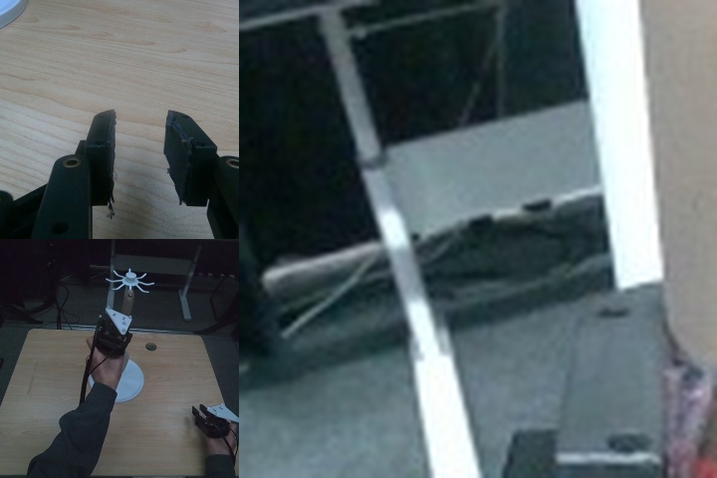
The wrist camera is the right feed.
camera range to pixel (344, 431) ... 1.68 m.
nearest to cam (pixel (524, 324)|pixel (363, 133)) ... Pixel (363, 133).
depth at pixel (597, 207) ... 2.19 m.
range offset pixel (241, 94) behind pixel (700, 66) ... 1.91 m.
depth reading for pixel (275, 124) ... 2.02 m.
Distance (pixel (241, 94), pixel (275, 124)) ... 0.08 m.
